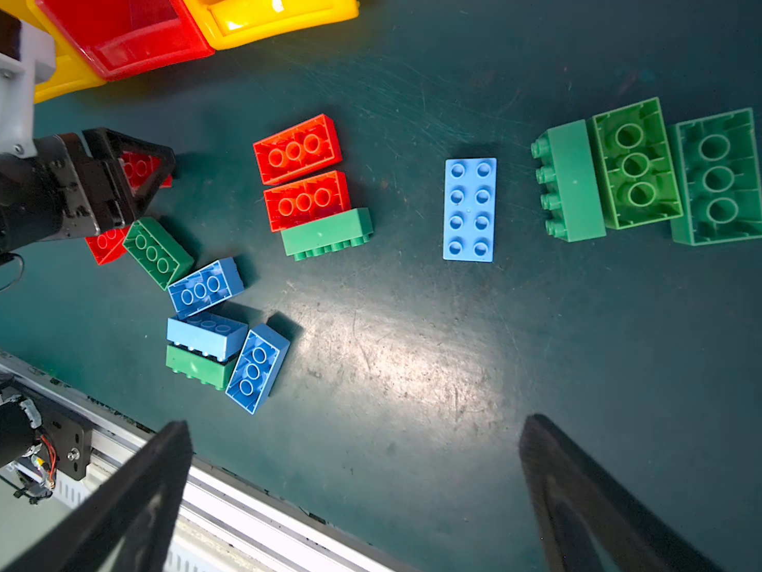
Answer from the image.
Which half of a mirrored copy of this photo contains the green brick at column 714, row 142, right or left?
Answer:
left
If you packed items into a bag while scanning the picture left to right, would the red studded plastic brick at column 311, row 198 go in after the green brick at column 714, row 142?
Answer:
no
